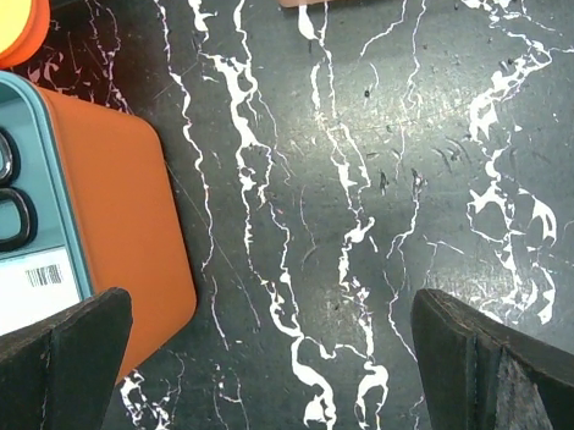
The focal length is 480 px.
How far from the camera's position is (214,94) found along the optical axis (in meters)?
0.325

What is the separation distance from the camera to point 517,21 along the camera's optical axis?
28.9 cm

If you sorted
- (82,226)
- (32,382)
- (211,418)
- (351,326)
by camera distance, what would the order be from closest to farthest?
(32,382) < (82,226) < (351,326) < (211,418)

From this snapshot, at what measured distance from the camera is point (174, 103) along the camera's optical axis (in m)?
0.330

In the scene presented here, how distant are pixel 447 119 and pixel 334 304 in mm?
140

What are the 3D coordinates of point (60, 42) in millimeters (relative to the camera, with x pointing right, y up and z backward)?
(-157, 120, -341)

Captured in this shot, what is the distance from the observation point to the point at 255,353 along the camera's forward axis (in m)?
0.335

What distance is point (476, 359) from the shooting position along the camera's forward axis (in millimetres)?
98

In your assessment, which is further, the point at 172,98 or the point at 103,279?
the point at 172,98

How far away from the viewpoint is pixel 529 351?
0.089 m

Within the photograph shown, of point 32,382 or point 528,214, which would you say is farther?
point 528,214

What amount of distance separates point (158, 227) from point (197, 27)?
0.444 feet

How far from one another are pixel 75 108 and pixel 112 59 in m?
0.115

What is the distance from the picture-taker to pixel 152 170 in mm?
303

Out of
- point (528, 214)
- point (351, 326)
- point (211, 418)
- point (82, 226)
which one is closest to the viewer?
point (82, 226)

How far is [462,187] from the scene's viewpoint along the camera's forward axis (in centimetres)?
30.2

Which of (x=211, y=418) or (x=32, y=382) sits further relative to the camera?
(x=211, y=418)

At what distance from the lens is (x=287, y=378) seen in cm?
33.2

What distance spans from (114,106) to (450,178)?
0.758 ft

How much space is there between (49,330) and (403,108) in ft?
0.836

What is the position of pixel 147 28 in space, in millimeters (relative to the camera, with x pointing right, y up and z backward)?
(-94, 124, -330)

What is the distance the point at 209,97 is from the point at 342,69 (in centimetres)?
8.9

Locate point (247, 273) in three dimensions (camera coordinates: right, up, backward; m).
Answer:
(-0.027, -0.040, -0.331)
